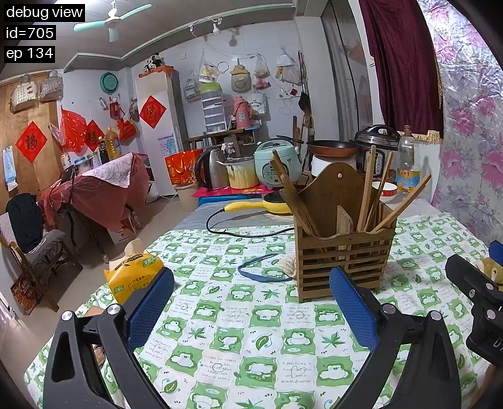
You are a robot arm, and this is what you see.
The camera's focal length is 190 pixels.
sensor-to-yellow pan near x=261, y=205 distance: 26 in
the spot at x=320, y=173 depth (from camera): 10 in
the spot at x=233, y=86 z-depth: 78 in
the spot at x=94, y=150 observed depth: 70 in
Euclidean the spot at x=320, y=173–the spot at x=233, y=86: 91 in
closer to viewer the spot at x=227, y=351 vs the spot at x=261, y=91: the spot at x=227, y=351
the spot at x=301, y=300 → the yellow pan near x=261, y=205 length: 16 in
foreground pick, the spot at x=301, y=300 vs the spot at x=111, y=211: the spot at x=301, y=300
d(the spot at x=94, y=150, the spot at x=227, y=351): 108 in
